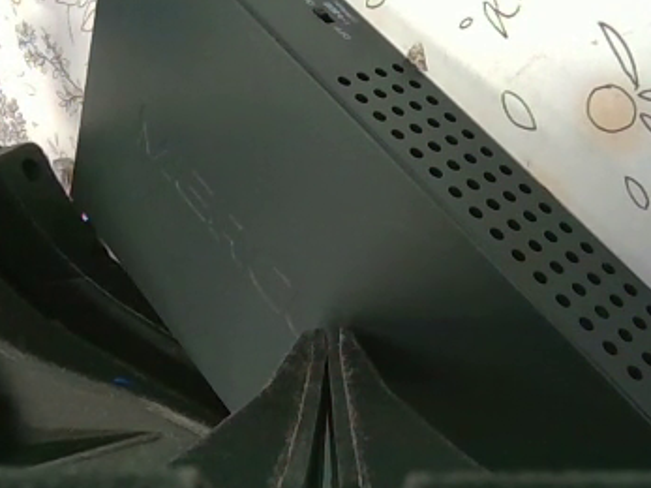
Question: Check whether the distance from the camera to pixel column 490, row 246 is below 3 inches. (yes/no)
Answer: no

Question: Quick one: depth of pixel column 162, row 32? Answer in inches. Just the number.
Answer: 6.4

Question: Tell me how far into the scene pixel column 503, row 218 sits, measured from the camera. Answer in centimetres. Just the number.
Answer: 12.3

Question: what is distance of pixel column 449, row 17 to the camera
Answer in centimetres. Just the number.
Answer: 13.7

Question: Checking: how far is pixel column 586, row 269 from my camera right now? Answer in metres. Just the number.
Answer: 0.121

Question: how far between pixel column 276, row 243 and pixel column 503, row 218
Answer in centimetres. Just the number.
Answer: 5.2

